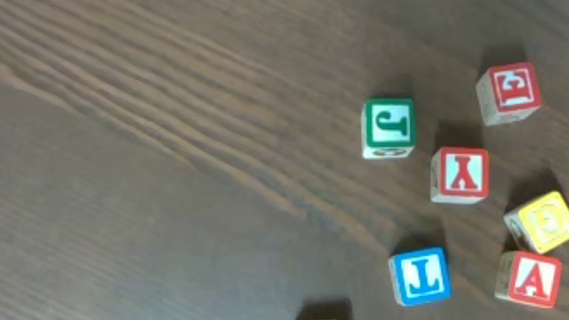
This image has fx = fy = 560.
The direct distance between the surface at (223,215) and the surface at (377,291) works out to 10.8 centimeters.
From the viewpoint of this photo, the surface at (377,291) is 34.8 centimeters away.
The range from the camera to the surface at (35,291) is 36.3 centimeters.
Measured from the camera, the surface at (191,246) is 36.2 centimeters away.
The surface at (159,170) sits 37.3 centimeters from the camera.
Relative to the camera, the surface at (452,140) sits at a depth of 36.5 centimeters.
